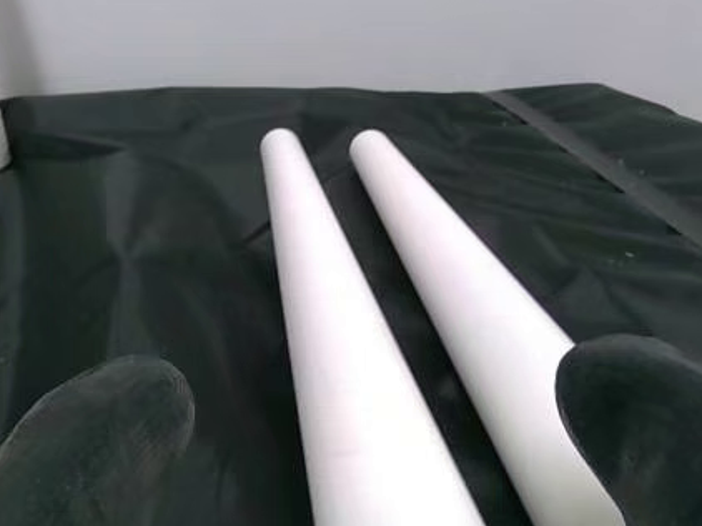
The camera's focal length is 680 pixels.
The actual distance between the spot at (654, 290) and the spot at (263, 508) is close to 17 cm.
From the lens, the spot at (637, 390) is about 8 cm away.
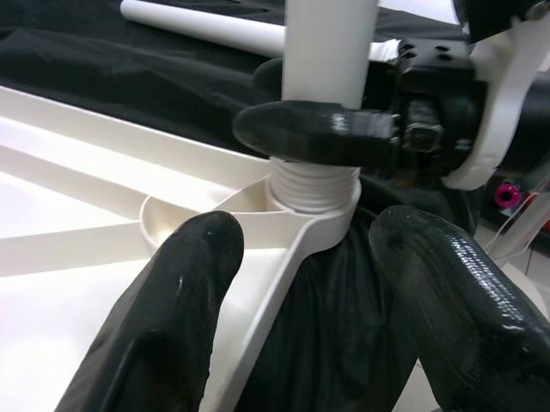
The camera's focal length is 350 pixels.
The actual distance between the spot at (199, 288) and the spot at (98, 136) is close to 21 cm.
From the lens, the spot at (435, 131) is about 13 cm away.
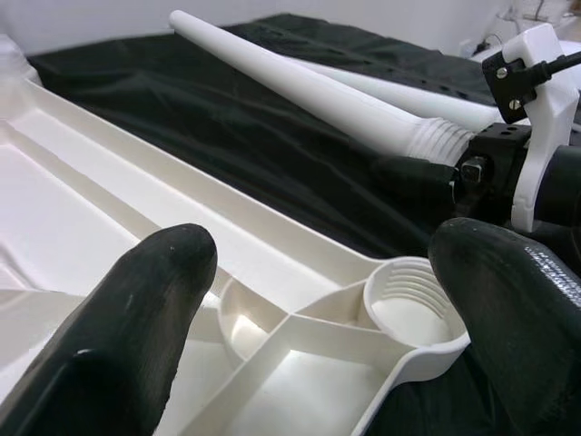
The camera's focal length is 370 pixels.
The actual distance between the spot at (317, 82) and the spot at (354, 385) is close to 25 cm.
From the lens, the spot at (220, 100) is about 39 cm away.
